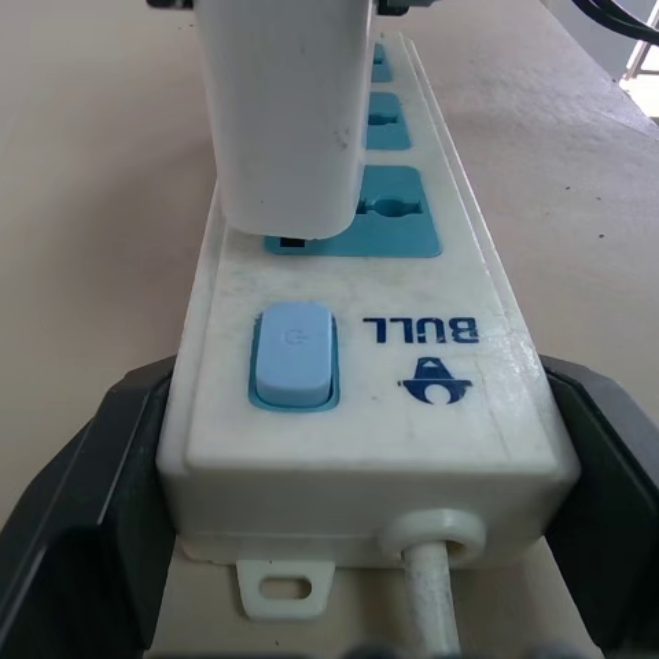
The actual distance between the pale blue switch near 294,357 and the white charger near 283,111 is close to 0.035 m.
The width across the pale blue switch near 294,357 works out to 0.011 m.
